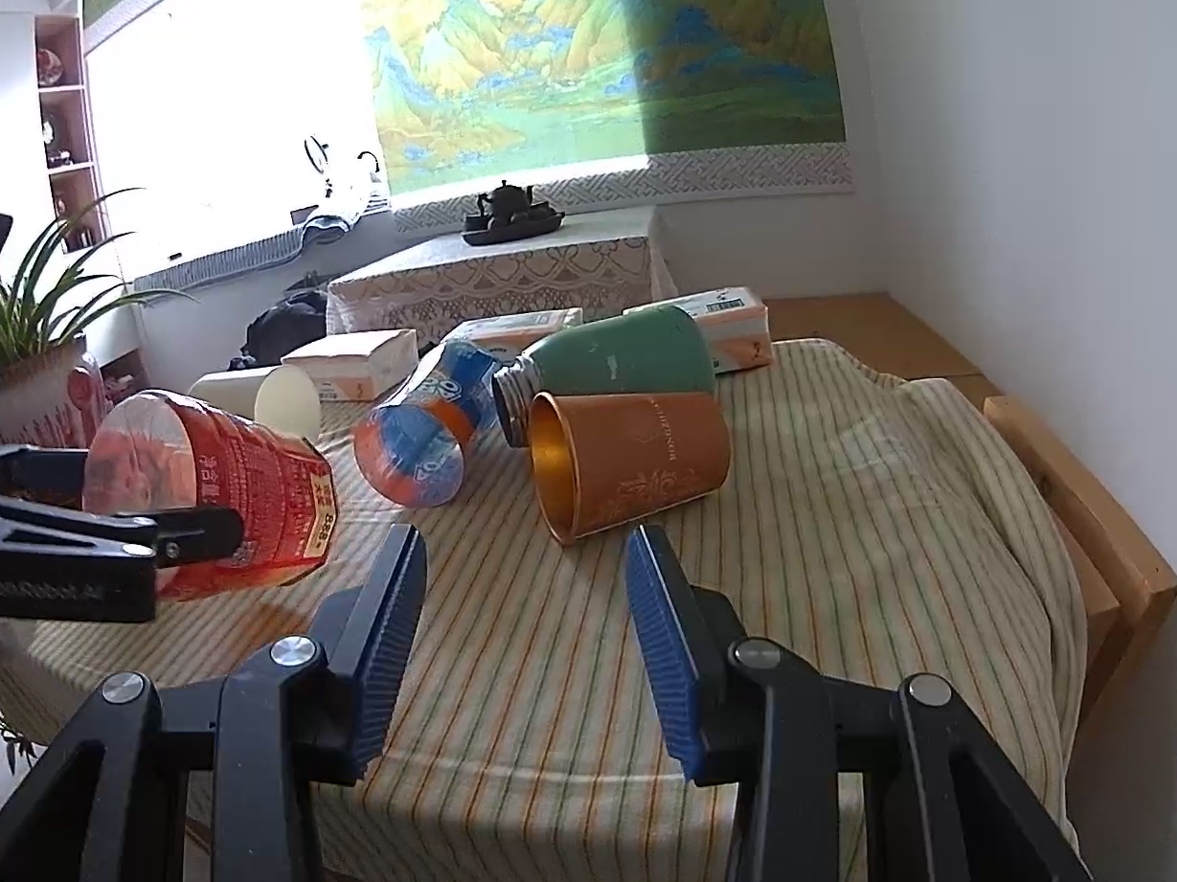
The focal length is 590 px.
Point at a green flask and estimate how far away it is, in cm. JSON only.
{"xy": [645, 350], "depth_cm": 33.4}
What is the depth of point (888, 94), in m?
1.251
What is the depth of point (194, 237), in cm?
227.2
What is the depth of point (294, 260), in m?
2.029
